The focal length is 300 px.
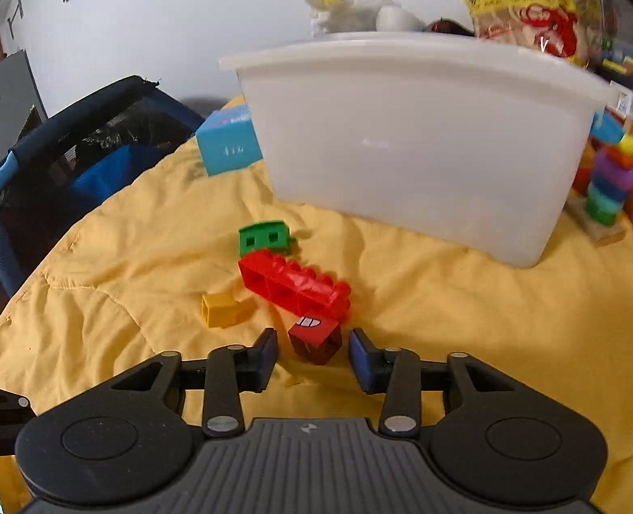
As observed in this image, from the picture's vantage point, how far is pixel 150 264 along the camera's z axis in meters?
0.230

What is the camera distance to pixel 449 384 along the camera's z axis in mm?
78

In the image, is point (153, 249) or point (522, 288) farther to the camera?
point (153, 249)

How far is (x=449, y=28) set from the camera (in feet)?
1.371

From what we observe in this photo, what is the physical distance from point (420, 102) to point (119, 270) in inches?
10.72

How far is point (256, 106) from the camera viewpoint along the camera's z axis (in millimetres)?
218

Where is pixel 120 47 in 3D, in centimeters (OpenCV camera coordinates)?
(-75.7, -82.4, 77.0)

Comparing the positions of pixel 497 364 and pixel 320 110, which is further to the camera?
pixel 320 110

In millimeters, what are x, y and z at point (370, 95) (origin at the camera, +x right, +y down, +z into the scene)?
(33, -97, 162)

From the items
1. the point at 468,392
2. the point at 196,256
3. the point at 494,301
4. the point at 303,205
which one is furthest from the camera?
the point at 303,205

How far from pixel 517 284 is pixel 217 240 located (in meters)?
0.229

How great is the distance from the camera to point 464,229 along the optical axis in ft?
0.631

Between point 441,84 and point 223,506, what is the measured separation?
18.3 centimetres

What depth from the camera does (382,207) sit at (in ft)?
0.727

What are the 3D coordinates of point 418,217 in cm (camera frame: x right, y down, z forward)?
(7.4, -2.9, 20.9)

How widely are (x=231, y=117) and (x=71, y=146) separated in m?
0.370

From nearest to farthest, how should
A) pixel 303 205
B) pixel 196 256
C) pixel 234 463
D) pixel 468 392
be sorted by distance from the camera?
pixel 234 463 → pixel 468 392 → pixel 196 256 → pixel 303 205

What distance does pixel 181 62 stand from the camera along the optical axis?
794 mm

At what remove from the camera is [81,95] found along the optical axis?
3.248 ft

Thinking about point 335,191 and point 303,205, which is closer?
point 335,191

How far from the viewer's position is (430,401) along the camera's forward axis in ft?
0.395

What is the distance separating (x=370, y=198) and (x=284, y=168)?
81 mm

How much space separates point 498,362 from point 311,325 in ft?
0.349
